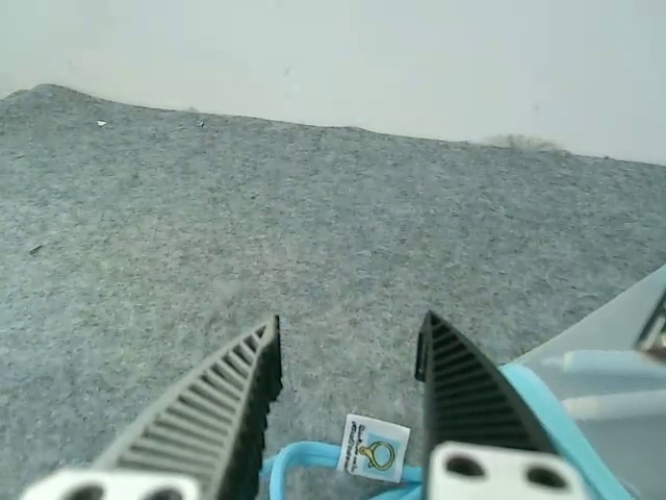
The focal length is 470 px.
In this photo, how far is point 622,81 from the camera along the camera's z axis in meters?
0.344

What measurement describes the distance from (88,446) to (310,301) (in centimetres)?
12.9

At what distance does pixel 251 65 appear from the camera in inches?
15.43

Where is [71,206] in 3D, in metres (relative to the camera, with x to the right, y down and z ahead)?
(-0.179, -0.032, 0.324)

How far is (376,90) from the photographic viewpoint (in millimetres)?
387

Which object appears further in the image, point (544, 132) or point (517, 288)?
point (544, 132)

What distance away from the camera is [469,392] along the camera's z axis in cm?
9.5

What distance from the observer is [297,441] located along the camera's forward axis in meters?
0.219

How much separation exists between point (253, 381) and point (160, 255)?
214mm

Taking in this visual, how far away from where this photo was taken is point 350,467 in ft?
0.667

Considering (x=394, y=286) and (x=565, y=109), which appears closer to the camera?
(x=394, y=286)

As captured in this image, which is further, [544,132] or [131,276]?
[544,132]

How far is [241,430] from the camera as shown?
0.290 feet

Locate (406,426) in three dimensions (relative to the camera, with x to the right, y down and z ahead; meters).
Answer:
(0.035, 0.082, 0.222)

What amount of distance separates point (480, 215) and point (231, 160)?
0.187 meters

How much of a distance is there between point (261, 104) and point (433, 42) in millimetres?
154

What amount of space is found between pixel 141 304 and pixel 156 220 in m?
0.069

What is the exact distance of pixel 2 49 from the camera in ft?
1.404

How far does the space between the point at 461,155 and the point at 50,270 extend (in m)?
0.296

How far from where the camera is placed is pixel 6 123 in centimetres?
39.6

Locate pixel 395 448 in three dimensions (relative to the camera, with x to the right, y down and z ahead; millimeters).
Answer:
(28, 84, 204)
